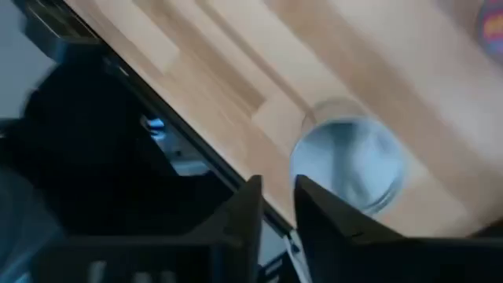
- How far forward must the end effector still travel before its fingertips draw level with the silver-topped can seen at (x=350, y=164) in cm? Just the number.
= 12.6
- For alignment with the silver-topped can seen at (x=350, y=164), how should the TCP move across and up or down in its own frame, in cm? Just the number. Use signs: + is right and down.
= 8.2, 4.9
